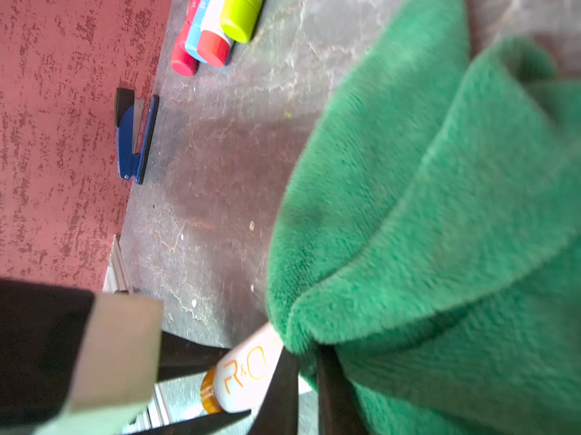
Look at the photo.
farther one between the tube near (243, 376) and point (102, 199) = point (102, 199)
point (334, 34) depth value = 0.15 m
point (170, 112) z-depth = 0.40 m
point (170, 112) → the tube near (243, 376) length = 0.39 m
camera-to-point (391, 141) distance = 0.09 m
